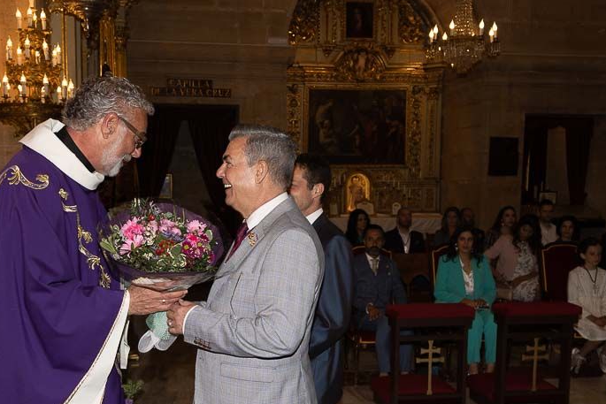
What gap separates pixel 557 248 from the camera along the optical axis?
24.4 feet

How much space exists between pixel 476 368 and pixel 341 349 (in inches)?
145

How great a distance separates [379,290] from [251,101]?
7471 millimetres

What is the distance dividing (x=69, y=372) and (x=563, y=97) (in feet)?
44.3

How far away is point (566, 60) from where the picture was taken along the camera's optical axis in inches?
552

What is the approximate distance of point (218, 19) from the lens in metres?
12.8

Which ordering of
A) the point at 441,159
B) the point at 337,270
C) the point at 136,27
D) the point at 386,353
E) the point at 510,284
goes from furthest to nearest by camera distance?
the point at 441,159 > the point at 136,27 > the point at 510,284 > the point at 386,353 > the point at 337,270

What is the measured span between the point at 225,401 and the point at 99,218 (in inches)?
38.3

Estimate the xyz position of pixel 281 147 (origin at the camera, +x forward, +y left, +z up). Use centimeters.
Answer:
(227, 7, 18)

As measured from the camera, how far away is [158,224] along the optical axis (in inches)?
95.1

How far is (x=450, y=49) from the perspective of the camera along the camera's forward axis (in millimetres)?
9833

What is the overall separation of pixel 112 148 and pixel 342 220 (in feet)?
37.6

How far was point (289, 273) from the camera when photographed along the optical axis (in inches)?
82.9

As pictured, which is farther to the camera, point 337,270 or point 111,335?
point 337,270

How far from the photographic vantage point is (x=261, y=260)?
7.12 feet

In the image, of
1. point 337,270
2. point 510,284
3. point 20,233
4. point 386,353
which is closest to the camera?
point 20,233

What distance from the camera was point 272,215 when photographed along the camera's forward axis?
226 centimetres

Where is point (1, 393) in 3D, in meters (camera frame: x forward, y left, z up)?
(2.26, 1.03, -0.65)

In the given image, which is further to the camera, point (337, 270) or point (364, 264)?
point (364, 264)

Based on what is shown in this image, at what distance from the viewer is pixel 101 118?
8.29ft

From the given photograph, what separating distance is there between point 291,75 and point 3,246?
1269 centimetres

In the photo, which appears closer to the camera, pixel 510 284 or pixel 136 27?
pixel 510 284

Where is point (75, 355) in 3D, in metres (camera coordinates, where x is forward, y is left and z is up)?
(2.35, 0.80, -0.54)
